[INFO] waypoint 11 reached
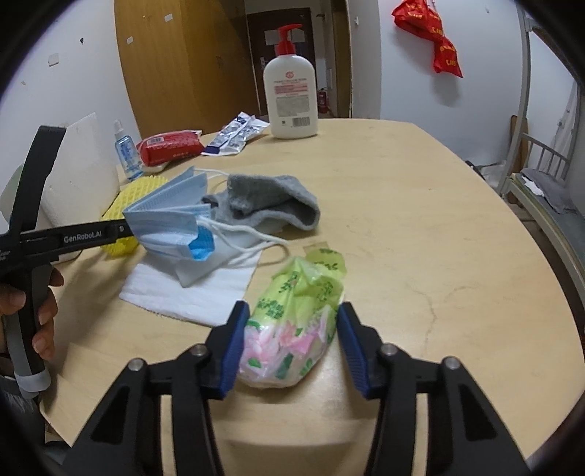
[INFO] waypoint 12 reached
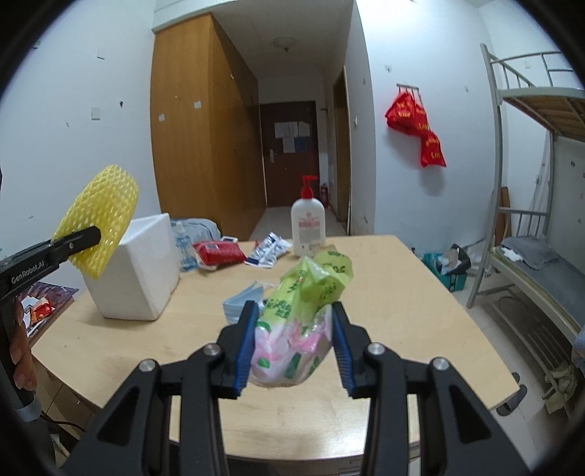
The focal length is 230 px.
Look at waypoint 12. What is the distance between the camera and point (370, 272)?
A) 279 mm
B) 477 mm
B
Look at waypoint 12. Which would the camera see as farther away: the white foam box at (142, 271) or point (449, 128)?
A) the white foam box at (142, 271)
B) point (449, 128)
B
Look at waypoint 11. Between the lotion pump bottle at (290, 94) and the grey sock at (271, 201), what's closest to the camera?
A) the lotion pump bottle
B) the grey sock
B
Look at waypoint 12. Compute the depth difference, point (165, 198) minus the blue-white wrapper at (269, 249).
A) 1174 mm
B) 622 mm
A
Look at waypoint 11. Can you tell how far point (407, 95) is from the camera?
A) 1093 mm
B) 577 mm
A
